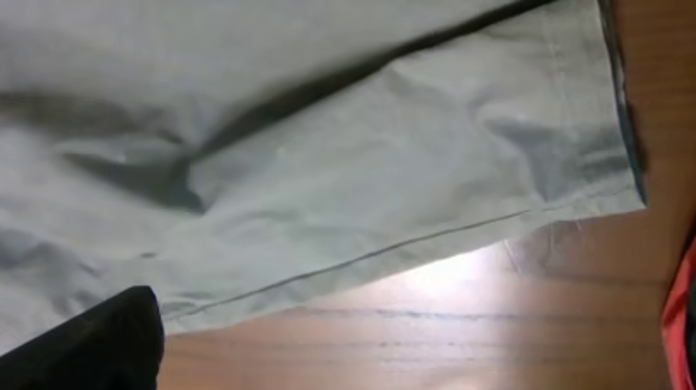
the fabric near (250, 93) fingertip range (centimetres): 16.0
